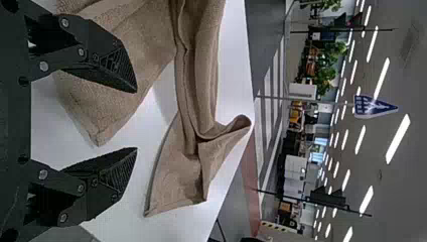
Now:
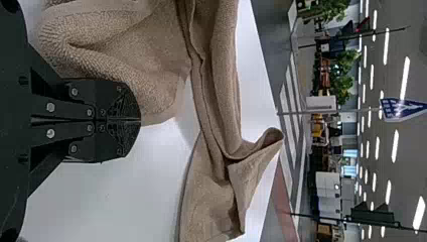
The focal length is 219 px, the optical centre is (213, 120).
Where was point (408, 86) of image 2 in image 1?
[383, 86]
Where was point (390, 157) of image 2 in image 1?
[354, 149]
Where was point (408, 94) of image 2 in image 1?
[381, 94]
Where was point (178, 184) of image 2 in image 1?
[154, 154]
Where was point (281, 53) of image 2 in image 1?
[272, 36]
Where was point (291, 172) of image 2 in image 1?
[263, 153]
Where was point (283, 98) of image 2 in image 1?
[267, 82]
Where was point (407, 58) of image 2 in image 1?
[387, 60]
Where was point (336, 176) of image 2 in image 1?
[304, 161]
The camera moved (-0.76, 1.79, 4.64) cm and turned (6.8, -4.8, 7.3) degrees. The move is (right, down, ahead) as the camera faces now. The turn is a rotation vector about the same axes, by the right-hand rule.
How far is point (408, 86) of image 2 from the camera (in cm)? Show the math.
In image 1: (383, 86)
Lens distortion: small
Corrected for the turn = (383, 86) rotated by (-6.8, 4.8, -7.3) degrees = (406, 87)
Disparity in x = 406 − 408 = -2 px, too small to triangulate
Depth ≈ 540.8 cm
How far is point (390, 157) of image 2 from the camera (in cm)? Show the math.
In image 1: (354, 149)
Lens distortion: small
Corrected for the turn = (354, 149) rotated by (-6.8, 4.8, -7.3) degrees = (389, 158)
Disparity in x = 389 − 390 = -1 px, too small to triangulate
Depth ≈ 717.9 cm
